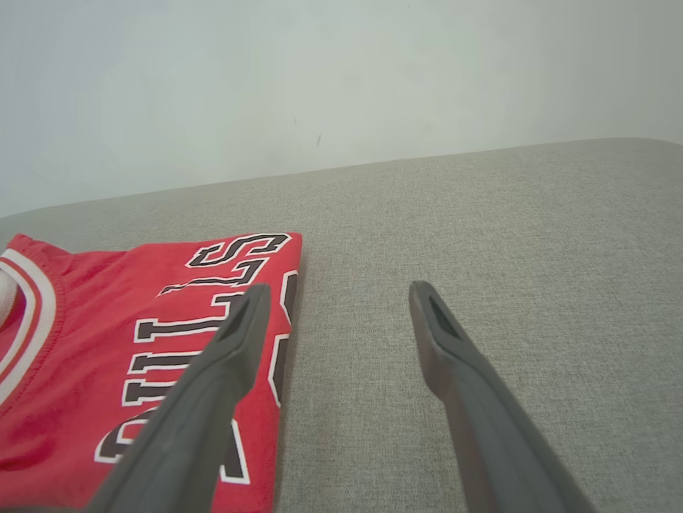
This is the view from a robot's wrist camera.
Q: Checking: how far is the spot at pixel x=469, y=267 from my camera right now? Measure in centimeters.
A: Estimated at 22.9 cm.
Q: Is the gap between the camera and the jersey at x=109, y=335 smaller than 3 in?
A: No.
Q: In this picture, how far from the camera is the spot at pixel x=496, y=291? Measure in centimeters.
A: The depth is 20.8 cm.
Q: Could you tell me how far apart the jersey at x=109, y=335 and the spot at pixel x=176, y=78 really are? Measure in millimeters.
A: Approximately 521 mm.
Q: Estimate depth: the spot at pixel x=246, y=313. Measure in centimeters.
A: 9.4 cm from the camera.
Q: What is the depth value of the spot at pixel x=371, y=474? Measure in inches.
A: Estimated at 5.5 in.
